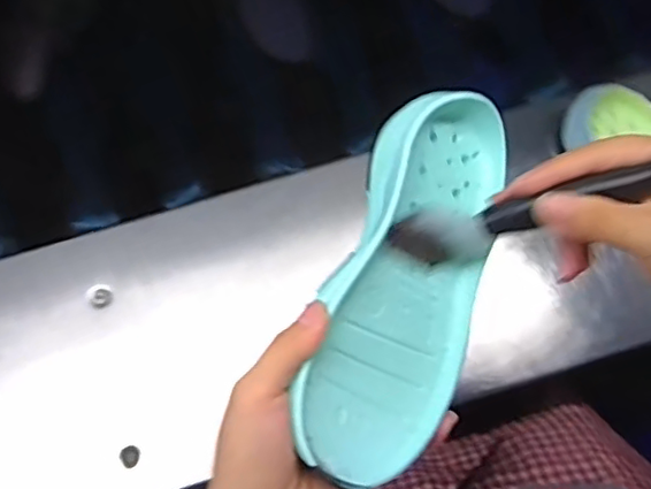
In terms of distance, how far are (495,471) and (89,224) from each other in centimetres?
43.9

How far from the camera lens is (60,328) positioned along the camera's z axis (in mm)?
611

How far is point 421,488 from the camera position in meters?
0.563

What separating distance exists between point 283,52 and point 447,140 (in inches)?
14.84

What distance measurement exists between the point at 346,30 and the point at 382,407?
0.500 m

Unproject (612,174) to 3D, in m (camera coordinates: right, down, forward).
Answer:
(0.132, -0.032, 0.317)

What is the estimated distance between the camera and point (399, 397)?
13.68 inches

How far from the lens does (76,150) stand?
0.722 metres

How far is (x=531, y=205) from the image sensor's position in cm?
32.1

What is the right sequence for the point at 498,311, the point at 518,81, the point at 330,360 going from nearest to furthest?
the point at 330,360 → the point at 498,311 → the point at 518,81

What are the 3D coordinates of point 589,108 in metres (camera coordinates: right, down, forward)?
(0.233, -0.120, 0.607)

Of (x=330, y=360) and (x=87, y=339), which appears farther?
(x=87, y=339)

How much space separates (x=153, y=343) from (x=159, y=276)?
60mm

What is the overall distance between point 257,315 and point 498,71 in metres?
0.387

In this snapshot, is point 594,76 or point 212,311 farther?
point 594,76

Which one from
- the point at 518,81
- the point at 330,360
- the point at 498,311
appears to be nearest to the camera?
the point at 330,360

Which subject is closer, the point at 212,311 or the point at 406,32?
the point at 212,311

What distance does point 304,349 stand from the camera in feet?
1.035

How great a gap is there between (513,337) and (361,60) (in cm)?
34.2

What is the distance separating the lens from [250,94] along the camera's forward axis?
0.735m

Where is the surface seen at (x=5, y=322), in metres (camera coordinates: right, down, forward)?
(-0.285, 0.070, 0.621)

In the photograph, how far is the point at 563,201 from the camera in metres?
0.316

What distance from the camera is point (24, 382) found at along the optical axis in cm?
59.4
